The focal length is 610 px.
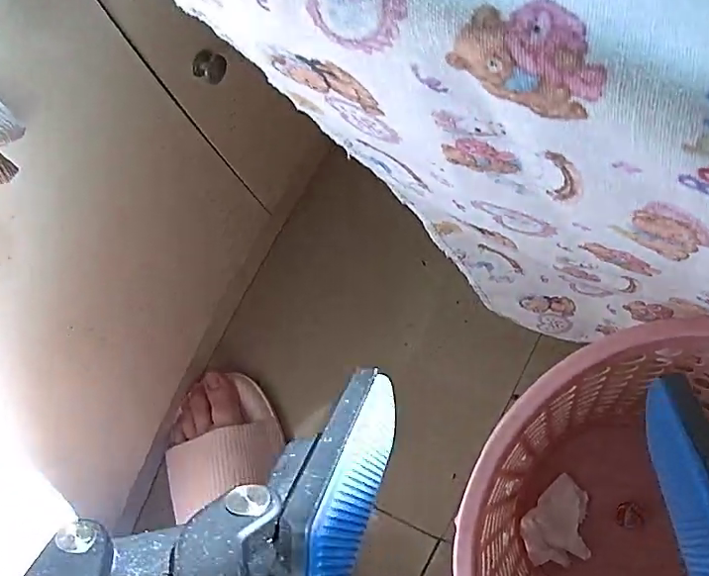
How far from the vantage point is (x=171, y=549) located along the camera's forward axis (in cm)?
8.1

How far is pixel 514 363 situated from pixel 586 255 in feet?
0.892

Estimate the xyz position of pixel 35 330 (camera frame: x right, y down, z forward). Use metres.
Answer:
(-0.191, 0.028, 0.324)

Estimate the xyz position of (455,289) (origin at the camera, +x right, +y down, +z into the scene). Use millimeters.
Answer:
(88, 1, 524)

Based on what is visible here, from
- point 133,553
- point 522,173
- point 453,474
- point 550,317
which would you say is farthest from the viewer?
point 453,474

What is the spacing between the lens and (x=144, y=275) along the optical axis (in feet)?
1.322

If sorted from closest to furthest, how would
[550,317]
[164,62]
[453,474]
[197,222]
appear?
[164,62] → [550,317] → [197,222] → [453,474]

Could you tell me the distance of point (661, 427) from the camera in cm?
9.9

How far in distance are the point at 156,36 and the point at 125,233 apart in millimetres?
122

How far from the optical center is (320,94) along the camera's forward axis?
7.19 inches

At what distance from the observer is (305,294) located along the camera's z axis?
21.92 inches

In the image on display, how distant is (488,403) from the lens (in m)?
0.496

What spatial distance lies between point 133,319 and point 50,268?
0.101m

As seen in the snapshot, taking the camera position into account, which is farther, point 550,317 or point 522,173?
point 550,317

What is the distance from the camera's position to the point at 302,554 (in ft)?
0.250

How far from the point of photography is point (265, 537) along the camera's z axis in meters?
0.080

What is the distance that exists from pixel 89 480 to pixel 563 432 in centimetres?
38.1

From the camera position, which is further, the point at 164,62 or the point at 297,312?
the point at 297,312

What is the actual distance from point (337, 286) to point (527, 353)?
179 millimetres

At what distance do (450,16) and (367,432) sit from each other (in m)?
0.082

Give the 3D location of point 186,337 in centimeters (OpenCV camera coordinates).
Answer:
(-14.0, 4.2, 49.1)

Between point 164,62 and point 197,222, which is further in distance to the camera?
point 197,222

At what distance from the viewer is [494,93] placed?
0.126 metres
